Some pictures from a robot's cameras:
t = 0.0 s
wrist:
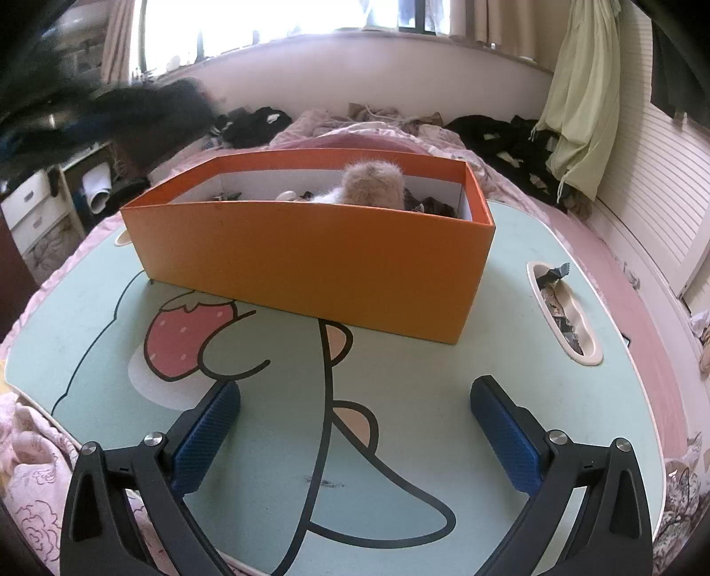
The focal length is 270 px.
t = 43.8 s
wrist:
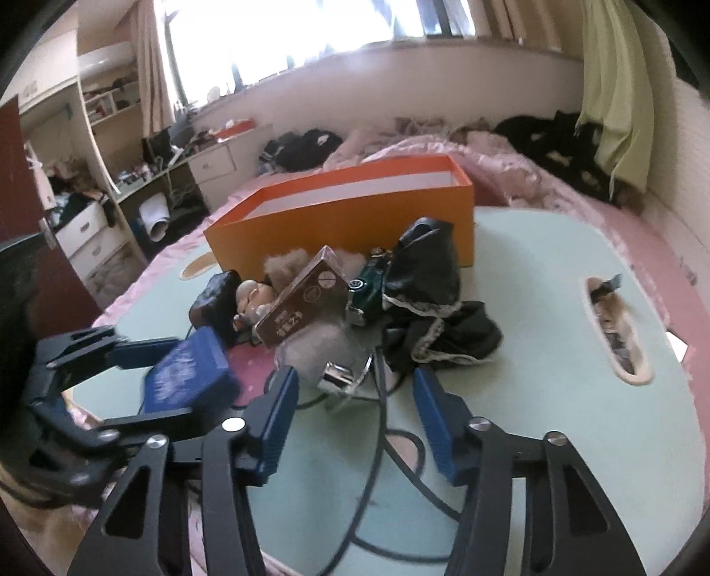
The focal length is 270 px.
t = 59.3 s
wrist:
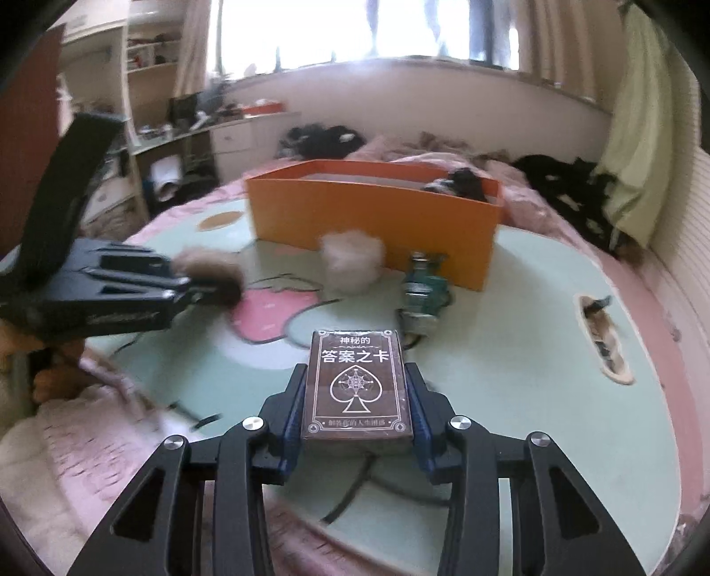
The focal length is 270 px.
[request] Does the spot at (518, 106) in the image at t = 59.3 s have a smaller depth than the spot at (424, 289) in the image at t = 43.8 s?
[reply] nope
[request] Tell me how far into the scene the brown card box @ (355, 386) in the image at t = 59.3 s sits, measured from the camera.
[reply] 9.9 cm
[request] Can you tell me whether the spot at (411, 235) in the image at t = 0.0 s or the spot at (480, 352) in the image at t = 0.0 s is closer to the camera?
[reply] the spot at (411, 235) in the image at t = 0.0 s
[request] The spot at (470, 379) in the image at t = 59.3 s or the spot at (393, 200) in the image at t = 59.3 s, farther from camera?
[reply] the spot at (393, 200) in the image at t = 59.3 s
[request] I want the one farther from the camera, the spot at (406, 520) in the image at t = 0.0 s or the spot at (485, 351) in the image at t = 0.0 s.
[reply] the spot at (485, 351) in the image at t = 0.0 s
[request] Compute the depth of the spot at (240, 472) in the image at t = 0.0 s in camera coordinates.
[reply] 9.3 cm
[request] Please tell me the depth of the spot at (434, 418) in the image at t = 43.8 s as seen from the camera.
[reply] 8.3 cm
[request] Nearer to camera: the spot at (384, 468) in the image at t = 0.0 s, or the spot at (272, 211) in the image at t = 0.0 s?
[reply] the spot at (384, 468) in the image at t = 0.0 s
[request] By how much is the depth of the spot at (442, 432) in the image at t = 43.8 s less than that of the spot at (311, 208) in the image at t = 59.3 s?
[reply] 14.9 cm
